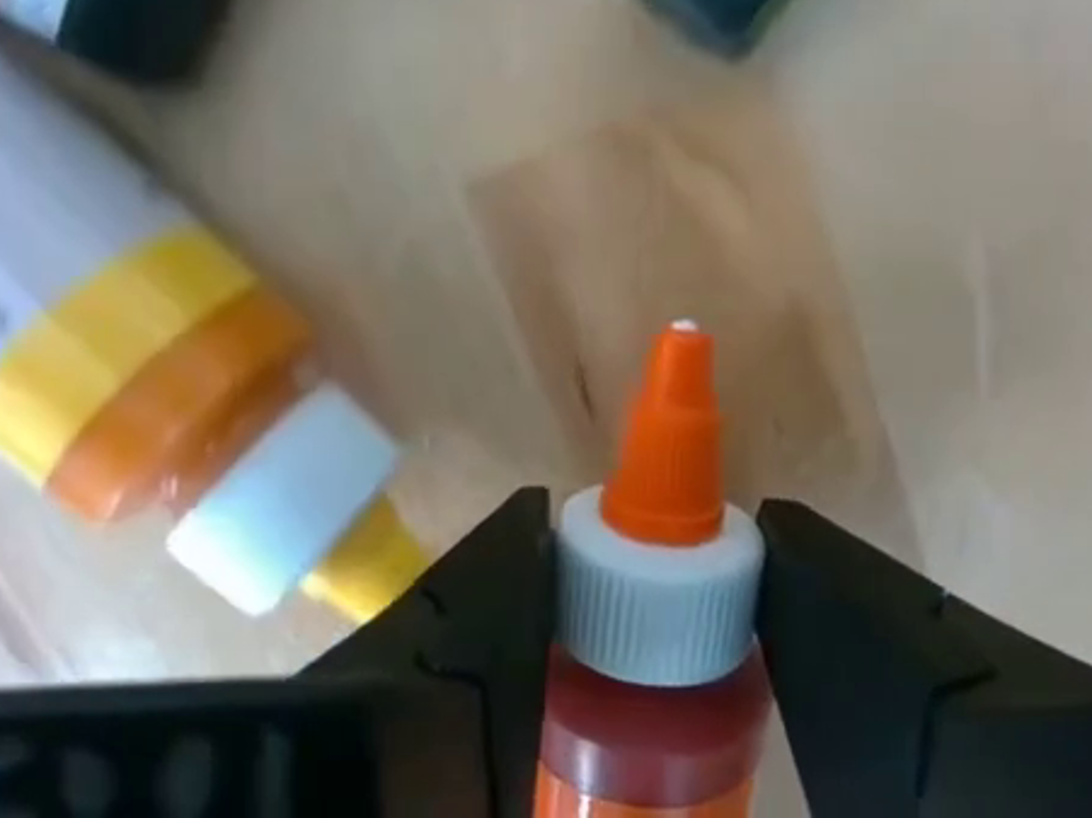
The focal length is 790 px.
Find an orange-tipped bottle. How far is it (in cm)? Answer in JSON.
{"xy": [657, 688], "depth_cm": 9.3}
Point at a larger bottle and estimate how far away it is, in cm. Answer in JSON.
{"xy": [37, 284], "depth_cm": 7.9}
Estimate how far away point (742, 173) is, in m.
0.102
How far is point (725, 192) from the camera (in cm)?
10.3
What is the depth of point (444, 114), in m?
0.101
